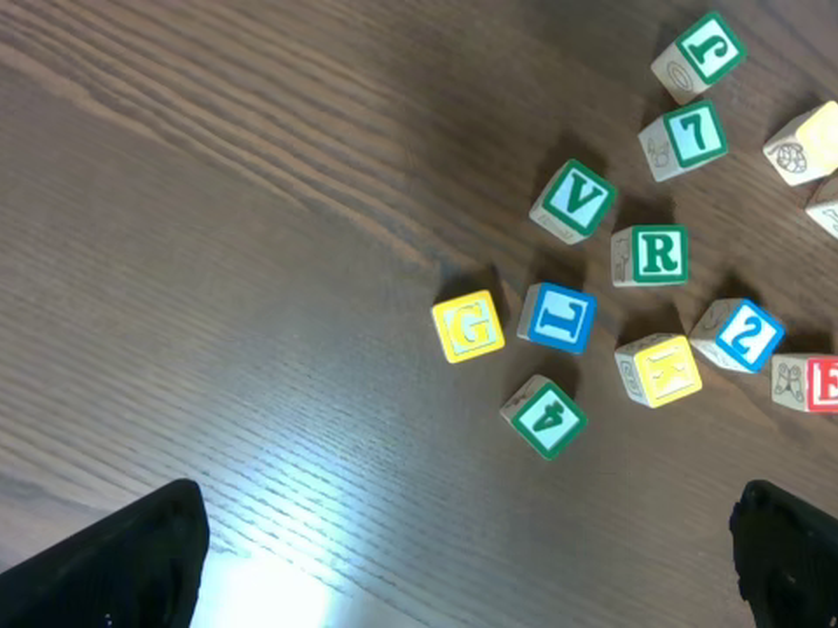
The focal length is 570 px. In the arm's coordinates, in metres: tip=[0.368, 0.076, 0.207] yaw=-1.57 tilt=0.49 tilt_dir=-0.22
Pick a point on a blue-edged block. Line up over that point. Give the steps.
Blue-edged block: at (559, 307)
Spot straight below the gripper: (416, 385)
Gap right in the picture ≈ 0.070 m
Gap up in the picture ≈ 0.042 m
Picture right, in the arm's axes = (cos(yaw), sin(yaw)) = (cos(-1.57), sin(-1.57)) = (0.001, -1.000)
Picture up, in the arm's axes = (-sin(yaw), cos(yaw)) = (1.000, 0.001)
Move = gap right × picture right + gap up × picture up = 0.070 × (0.001, -1.000) + 0.042 × (1.000, 0.001) = (0.042, -0.070) m
New position = tip + move = (0.368, 0.076) + (0.042, -0.070) = (0.410, 0.006) m
Distance to move = √(0.042² + (-0.070)²) = 0.082 m
Already lined up (within 0.02 m)? 0.082 ≥ 0.02, so no
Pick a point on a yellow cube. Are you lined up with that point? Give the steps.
Yellow cube: at (467, 321)
Spot straight below the gripper: (416, 385)
Gap right in the picture ≈ 0.023 m
Gap up in the picture ≈ 0.034 m
Picture right, in the arm's axes = (cos(yaw), sin(yaw)) = (cos(-1.57), sin(-1.57)) = (0.001, -1.000)
Picture up, in the arm's axes = (-sin(yaw), cos(yaw)) = (1.000, 0.001)
Move = gap right × picture right + gap up × picture up = 0.023 × (0.001, -1.000) + 0.034 × (1.000, 0.001) = (0.034, -0.023) m
New position = tip + move = (0.368, 0.076) + (0.034, -0.023) = (0.402, 0.053) m
Distance to move = √(0.034² + (-0.023)²) = 0.041 m
Lined up (within 0.02 m)? 0.041 ≥ 0.02, so no
